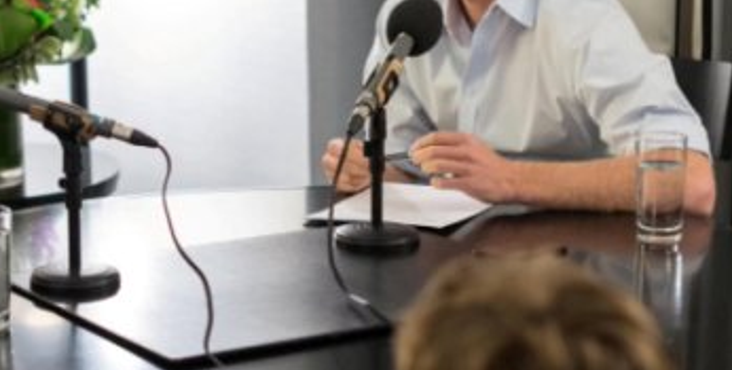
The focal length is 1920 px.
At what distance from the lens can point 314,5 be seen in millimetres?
3735

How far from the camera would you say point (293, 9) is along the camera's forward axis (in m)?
3.71

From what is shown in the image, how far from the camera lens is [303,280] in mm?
2256

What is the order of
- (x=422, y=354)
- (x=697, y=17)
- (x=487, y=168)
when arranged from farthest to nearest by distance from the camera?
(x=697, y=17), (x=487, y=168), (x=422, y=354)

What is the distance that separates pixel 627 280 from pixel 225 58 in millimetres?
1755

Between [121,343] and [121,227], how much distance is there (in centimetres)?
57

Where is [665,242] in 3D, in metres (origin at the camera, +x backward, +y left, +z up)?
(-2.43, -0.37, -0.07)

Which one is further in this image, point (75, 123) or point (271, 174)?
point (271, 174)

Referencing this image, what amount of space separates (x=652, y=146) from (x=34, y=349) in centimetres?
91

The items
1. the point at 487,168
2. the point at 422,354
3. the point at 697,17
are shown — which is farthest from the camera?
the point at 697,17

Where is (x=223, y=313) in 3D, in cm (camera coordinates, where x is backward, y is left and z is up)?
(-211, 16, -14)

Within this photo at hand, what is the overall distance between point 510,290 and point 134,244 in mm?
1469

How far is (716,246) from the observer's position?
2443 millimetres

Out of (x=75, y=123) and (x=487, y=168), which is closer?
(x=75, y=123)

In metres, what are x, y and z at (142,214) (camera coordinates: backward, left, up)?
(-2.66, 0.31, -0.04)

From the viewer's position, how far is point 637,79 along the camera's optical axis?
2805 millimetres

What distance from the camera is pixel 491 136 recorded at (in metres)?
2.99

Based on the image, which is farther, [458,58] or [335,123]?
[335,123]

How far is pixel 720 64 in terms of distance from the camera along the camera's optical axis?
3020mm

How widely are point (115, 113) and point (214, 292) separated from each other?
75.8 inches

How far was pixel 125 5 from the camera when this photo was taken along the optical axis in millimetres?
4005

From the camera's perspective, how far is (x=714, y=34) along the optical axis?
332 centimetres

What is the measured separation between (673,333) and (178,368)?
1.75ft
